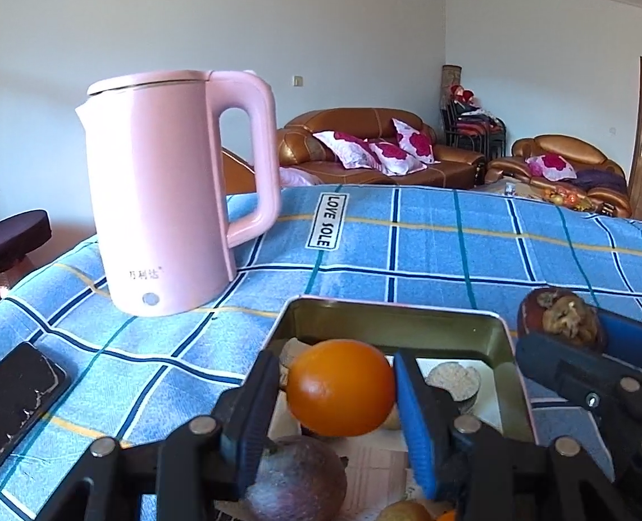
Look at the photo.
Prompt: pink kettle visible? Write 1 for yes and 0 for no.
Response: 1

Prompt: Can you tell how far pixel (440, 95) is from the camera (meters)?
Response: 3.911 m.

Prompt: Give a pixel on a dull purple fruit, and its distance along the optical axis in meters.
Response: (297, 483), 0.116 m

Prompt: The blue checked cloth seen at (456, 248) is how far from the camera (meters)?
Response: 0.359 m.

